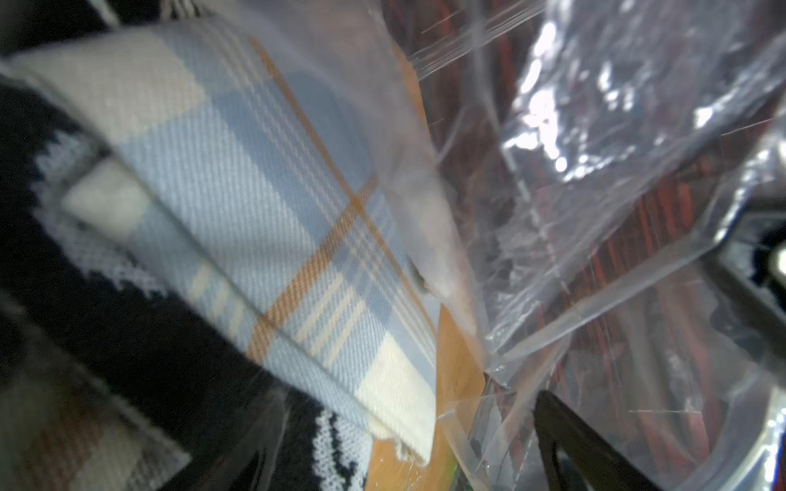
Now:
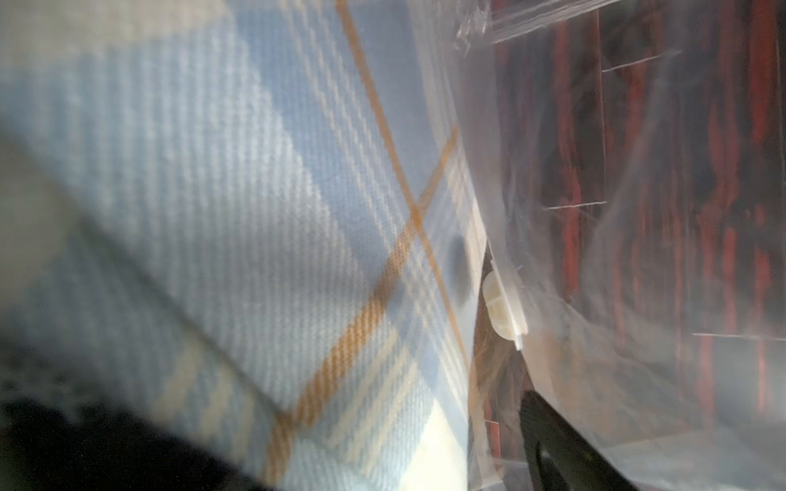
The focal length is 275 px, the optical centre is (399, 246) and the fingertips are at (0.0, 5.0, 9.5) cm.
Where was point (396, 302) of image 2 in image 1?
[340, 257]
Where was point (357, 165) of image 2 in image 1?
[299, 169]
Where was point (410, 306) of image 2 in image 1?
[355, 262]
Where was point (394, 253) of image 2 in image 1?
[336, 225]
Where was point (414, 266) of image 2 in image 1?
[357, 236]
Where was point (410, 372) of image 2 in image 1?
[359, 306]
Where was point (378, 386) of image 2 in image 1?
[331, 310]
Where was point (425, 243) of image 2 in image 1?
[368, 222]
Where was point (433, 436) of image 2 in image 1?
[388, 357]
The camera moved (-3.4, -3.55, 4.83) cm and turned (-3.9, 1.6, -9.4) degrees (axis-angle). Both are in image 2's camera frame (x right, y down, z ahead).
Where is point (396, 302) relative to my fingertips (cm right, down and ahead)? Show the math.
Same point in image 1: (340, 257)
Lens distortion: small
With the camera's turn undone = (340, 257) rotated by (3.9, -1.6, 9.4) degrees = (332, 228)
Disparity in y = 228 - 302 = -74 px
Pixels from centre = 228 - 246 = -18 px
Depth = (focal length * move down - pixels from centre * move ahead) / disparity = (275 * (-3.55) - (-18) * 4.83) / (-74) = (-976.25 - (-86.94)) / (-74) = -889.31 / (-74) = 12.0 cm
Right of the camera = (x - centre x) * depth / focal length = (396 - 399) * 12.0 / 275 = -0.1 cm
Down from the camera = (y - centre y) * depth / focal length = (302 - 246) * 12.0 / 275 = 2.4 cm
From the fingertips = (right, down, depth) - fingertips = (-0.1, 2.4, 12.0) - (0.0, 5.0, 9.5) = (-0.1, -2.6, 2.5) cm
Would closing now pinch that exact spot? no
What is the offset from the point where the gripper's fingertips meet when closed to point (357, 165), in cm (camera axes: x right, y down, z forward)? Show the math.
Same point in image 1: (299, 169)
Lens distortion: small
With the camera's turn undone = (299, 169) rotated by (3.9, -1.6, 9.4) degrees = (304, 131)
Disparity in x = 304 - 357 = -53 px
Pixels from centre = 304 - 399 = -95 px
Depth = (focal length * move right - pixels from centre * move ahead) / disparity = (275 * (-3.4) - (-95) * 4.83) / (-53) = (-935 - (-458.85)) / (-53) = -476.15 / (-53) = 9.0 cm
Right of the camera ≈ -1.3 cm
Down from the camera ≈ -2.5 cm
From the fingertips = (right, down, depth) - fingertips = (-1.3, -2.5, 9.0) - (0.0, 5.0, 9.5) = (-1.3, -7.5, -0.5) cm
Would closing now pinch that exact spot? no
